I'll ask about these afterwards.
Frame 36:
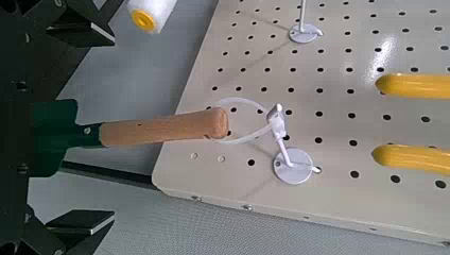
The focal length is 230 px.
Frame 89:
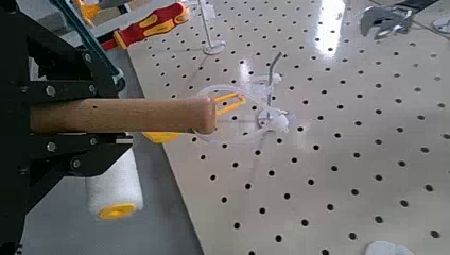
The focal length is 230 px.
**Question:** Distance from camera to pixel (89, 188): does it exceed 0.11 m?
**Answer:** Yes.

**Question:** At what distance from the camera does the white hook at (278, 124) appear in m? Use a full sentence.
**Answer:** The white hook at (278, 124) has a depth from the camera of 0.277 m.

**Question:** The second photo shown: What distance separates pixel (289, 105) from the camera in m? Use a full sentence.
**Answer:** The depth of pixel (289, 105) is 0.291 m.

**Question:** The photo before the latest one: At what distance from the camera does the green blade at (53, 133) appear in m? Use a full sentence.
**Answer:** The camera is separated from the green blade at (53, 133) by 0.165 m.

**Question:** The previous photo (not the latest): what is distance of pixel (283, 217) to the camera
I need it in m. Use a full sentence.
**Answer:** The photo places pixel (283, 217) at a depth of 0.209 m.

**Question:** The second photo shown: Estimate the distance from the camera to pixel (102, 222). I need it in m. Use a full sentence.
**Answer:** From the look of it, pixel (102, 222) is 0.285 m from the camera.

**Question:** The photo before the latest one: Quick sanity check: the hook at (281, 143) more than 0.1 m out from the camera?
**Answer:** Yes.

